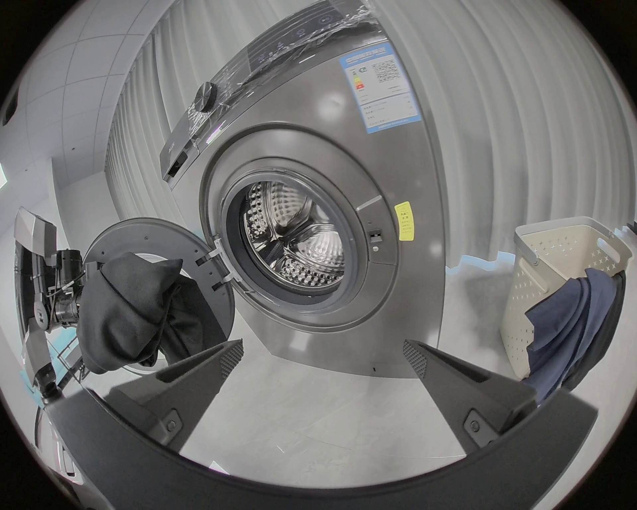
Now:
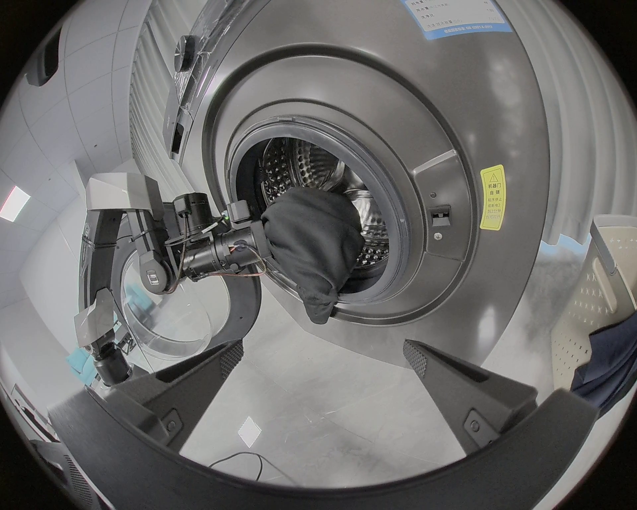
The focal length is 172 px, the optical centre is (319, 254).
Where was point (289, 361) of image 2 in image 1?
[258, 385]
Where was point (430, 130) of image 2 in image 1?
[366, 184]
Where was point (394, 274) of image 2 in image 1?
[349, 280]
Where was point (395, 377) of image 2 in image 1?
[363, 387]
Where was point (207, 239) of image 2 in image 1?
moved
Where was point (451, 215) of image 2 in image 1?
[382, 234]
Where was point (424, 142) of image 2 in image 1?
[363, 191]
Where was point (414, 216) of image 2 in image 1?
[359, 236]
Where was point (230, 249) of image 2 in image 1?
moved
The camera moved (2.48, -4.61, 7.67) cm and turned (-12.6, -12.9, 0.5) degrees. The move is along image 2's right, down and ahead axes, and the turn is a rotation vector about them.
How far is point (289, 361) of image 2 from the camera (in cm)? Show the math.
Same point in image 1: (258, 385)
Lens distortion: too large to triangulate
Depth ≈ 60.8 cm
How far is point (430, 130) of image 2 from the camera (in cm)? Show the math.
Same point in image 1: (366, 184)
Lens distortion: too large to triangulate
Depth ≈ 9.8 cm
